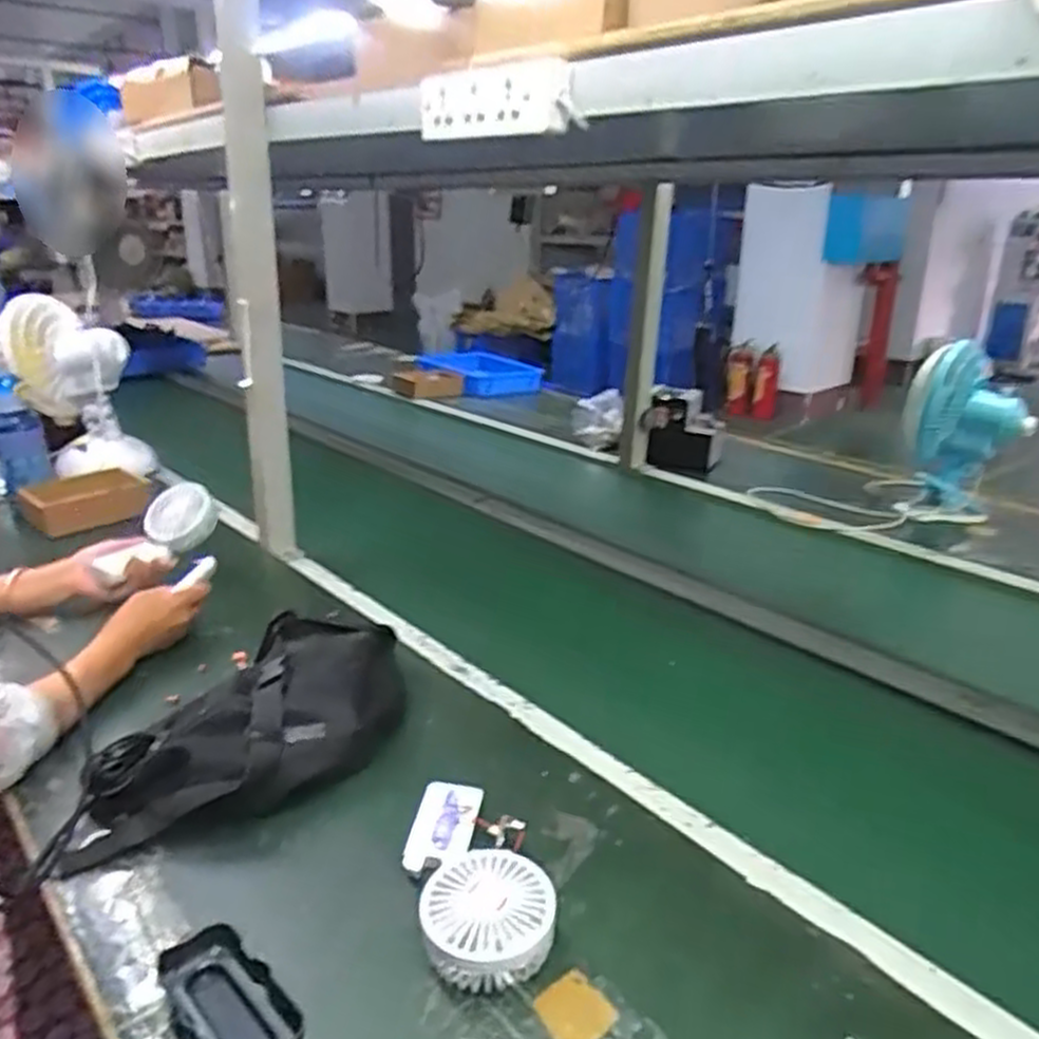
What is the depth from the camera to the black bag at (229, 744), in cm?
73.2
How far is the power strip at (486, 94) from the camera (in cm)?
69.4
